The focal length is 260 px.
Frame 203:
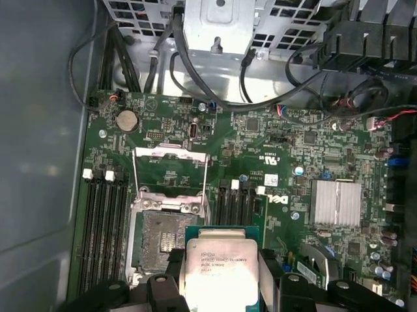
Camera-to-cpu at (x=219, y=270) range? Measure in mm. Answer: 153
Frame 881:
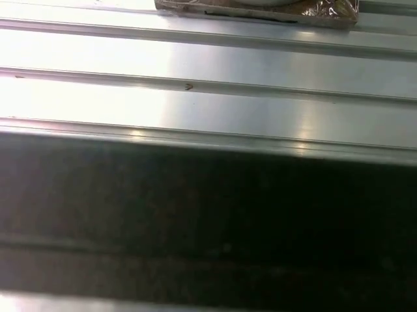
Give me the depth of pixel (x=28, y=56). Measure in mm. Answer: 200
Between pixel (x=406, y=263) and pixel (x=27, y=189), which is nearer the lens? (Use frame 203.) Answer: pixel (x=27, y=189)
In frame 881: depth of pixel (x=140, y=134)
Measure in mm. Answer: 194
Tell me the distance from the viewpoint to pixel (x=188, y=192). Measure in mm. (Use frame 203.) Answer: 252
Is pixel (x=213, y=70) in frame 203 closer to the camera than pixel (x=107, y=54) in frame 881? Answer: no
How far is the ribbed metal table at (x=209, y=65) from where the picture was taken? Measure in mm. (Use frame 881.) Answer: 204
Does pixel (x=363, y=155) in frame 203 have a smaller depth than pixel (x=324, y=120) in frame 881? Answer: no
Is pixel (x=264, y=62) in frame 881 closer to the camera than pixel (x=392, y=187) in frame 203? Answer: yes
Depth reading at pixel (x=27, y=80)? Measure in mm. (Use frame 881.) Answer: 200
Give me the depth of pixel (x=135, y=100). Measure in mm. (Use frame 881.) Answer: 199
